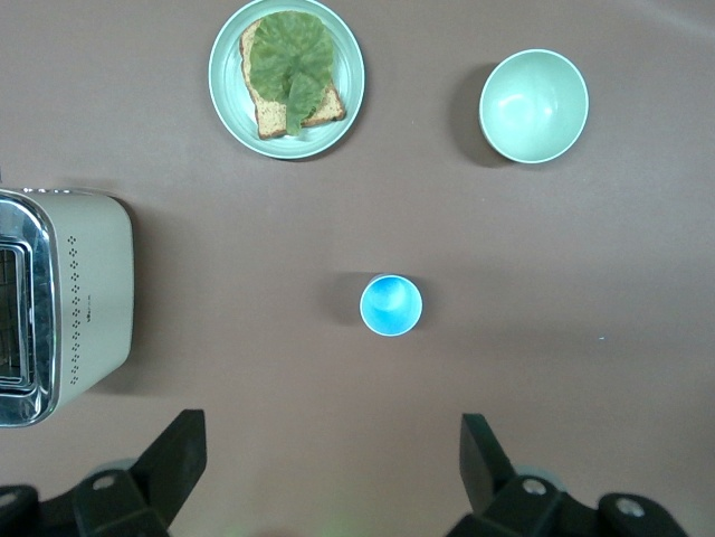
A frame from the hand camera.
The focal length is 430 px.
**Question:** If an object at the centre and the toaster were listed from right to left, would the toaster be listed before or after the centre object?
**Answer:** after

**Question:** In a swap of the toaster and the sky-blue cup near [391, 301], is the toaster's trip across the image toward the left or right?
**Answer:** right

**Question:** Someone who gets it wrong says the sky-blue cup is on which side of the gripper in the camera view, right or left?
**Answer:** left

